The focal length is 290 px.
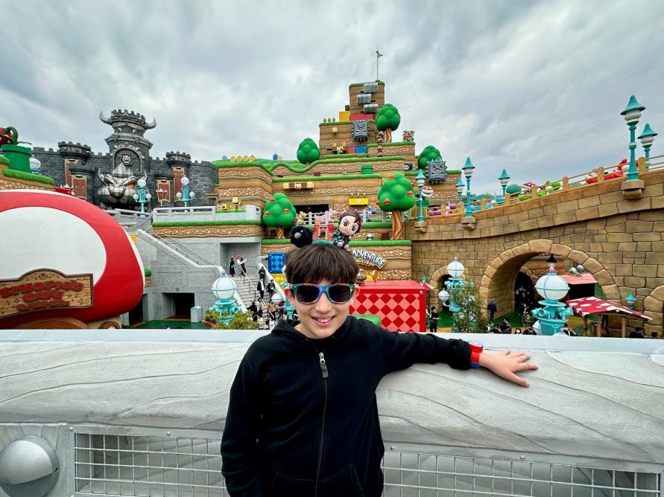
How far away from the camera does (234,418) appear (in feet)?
3.88

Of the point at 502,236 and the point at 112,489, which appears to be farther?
the point at 502,236

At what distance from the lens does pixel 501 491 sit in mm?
1795

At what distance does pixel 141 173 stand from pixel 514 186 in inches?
1224

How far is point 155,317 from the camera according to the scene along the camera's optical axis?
13723mm

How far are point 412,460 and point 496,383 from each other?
805 mm

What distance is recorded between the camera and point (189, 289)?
13.7m

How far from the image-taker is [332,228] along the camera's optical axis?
1558 centimetres

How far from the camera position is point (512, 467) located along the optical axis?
5.49 ft

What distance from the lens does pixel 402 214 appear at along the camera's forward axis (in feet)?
52.7

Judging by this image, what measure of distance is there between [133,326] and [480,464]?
15016 millimetres

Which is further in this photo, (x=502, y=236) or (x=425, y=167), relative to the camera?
(x=425, y=167)

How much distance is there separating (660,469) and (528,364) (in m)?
0.75

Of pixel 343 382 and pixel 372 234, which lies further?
pixel 372 234

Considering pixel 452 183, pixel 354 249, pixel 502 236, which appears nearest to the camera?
pixel 502 236

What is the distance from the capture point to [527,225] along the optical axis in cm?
1121

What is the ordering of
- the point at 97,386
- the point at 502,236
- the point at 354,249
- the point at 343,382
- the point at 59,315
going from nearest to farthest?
the point at 343,382 < the point at 97,386 < the point at 59,315 < the point at 502,236 < the point at 354,249

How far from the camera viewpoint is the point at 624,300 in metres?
8.68

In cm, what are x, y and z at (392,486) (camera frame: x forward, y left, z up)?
(172, -36, -142)

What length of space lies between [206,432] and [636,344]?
8.10 ft

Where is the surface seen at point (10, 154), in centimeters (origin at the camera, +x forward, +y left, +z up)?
(990, 1153, 340)

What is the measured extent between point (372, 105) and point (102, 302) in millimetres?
27368

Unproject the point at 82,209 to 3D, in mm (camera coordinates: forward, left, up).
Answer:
(6891, 6181, 977)
